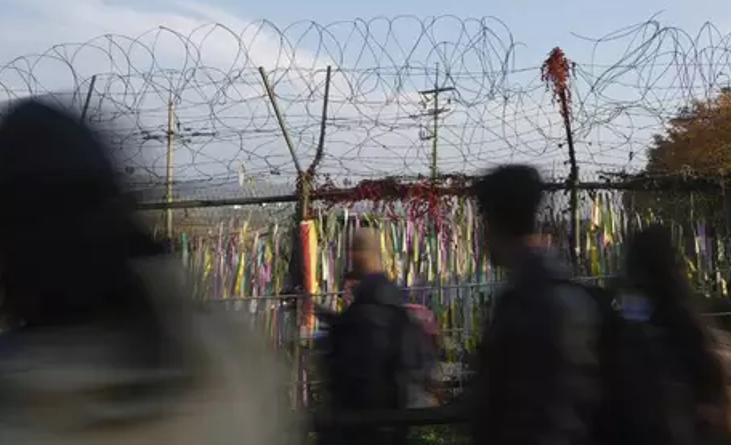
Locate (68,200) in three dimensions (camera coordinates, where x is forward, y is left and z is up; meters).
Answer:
(1.15, 0.35, 0.03)

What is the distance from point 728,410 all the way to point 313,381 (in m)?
3.73

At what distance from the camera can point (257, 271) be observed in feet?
29.6

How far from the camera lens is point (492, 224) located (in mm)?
2488

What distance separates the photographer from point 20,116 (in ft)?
3.95

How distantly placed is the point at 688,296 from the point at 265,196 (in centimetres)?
538

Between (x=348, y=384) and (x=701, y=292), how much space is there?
5.05m

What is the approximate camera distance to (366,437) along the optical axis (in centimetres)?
370

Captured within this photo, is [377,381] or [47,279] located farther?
[377,381]

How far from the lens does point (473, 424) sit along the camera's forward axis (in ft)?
7.64

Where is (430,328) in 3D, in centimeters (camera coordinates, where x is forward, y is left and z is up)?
(663, -44, -73)

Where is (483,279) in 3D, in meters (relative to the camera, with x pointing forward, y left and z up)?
(8.66, -1.05, -0.51)

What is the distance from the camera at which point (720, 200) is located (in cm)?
886

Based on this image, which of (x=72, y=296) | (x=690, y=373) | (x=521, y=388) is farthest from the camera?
(x=690, y=373)

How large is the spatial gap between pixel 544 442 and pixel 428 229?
22.2 ft

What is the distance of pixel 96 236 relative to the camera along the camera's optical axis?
1.15m

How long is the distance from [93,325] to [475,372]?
1.44 m

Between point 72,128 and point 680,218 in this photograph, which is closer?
point 72,128

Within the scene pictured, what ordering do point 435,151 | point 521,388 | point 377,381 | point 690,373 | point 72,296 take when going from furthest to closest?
point 435,151 > point 377,381 > point 690,373 > point 521,388 > point 72,296

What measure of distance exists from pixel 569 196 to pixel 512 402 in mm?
5888

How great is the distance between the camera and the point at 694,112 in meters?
9.87

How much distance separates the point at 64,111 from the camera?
4.04 feet

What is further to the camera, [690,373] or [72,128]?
[690,373]
